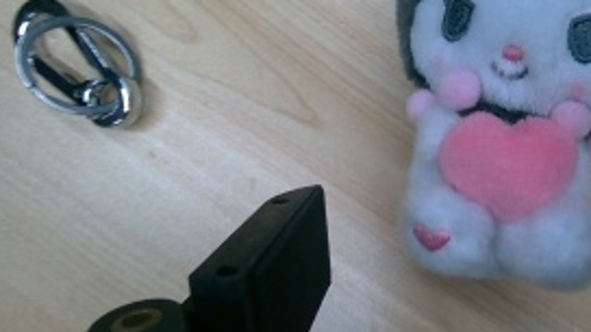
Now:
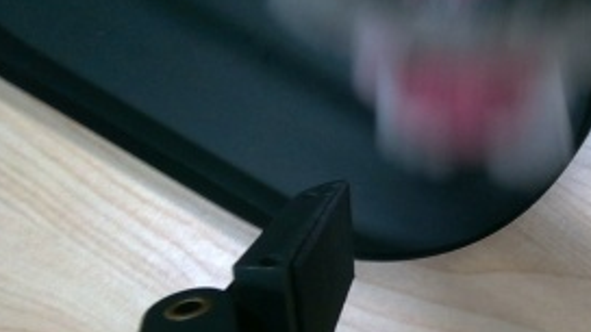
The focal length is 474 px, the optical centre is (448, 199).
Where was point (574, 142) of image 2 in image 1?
out of view
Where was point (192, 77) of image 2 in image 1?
out of view
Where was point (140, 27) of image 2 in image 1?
out of view
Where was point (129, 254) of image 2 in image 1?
out of view
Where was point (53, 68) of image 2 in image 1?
out of view
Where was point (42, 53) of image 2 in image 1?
out of view
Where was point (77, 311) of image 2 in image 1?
out of view
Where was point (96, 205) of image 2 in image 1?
out of view
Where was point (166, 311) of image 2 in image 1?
on the gripper
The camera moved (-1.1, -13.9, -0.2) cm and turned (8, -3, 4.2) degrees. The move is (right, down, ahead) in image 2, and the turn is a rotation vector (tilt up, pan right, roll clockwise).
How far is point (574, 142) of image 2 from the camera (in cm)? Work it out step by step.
In image 1: out of view, so can't triangulate
Depth ≈ 17.2 cm
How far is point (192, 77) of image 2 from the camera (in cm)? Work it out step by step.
In image 1: out of view, so can't triangulate
Depth ≈ 18.1 cm
